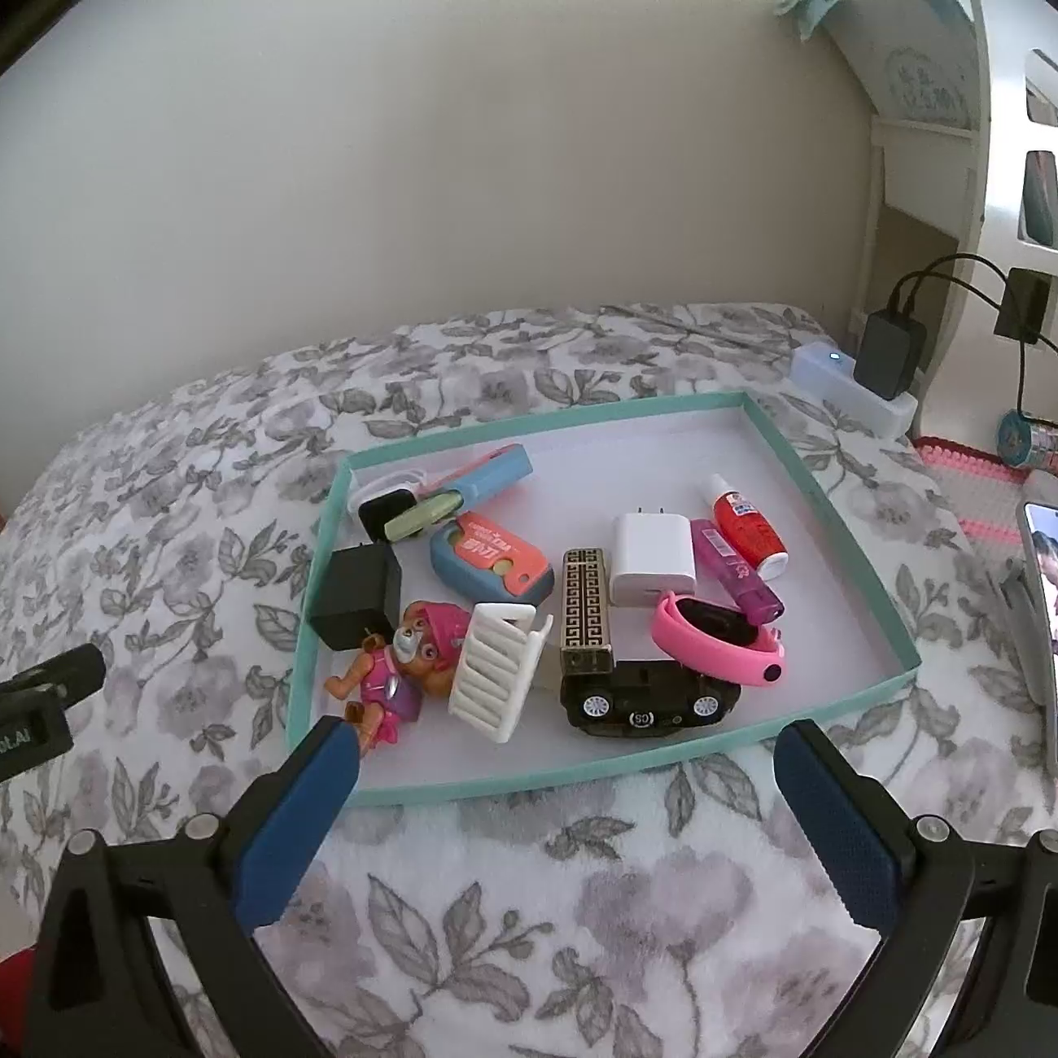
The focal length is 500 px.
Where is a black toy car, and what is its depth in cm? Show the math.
Position in the image: (641, 699)
Opposite edges: (560, 698), (737, 698)
Span in the image = 737 - 560 = 177 px
Actual span: about 7.2 cm
Distance = focal length * actual span / span in the image = 500 * 7.2 / 177 = 20.3 cm
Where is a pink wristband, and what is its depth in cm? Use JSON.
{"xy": [754, 662], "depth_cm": 19.2}
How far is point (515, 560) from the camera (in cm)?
25.5
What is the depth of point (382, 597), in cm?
24.0
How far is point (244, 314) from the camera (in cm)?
53.2
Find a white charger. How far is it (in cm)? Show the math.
Position in the image: (655, 548)
Opposite edges: (612, 559), (693, 559)
Span in the image = 693 - 612 = 81 px
Actual span: about 4.0 cm
Distance = focal length * actual span / span in the image = 500 * 4.0 / 81 = 24.7 cm
